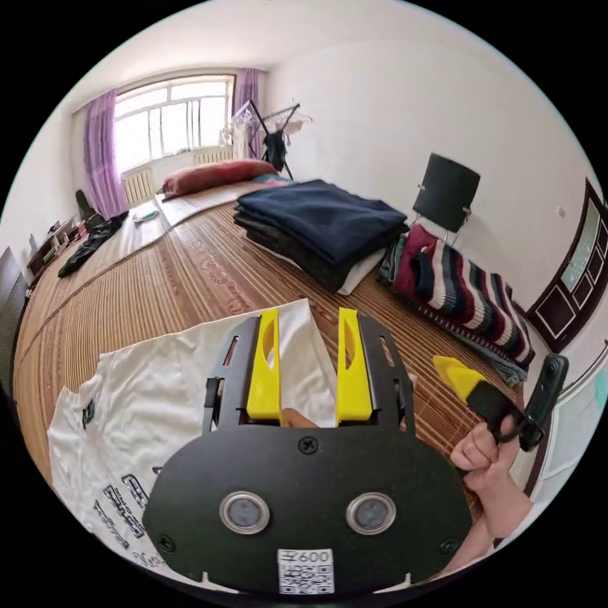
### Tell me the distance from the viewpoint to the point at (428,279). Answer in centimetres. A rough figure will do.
about 32 cm

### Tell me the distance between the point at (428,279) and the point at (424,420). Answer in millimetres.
about 267 mm

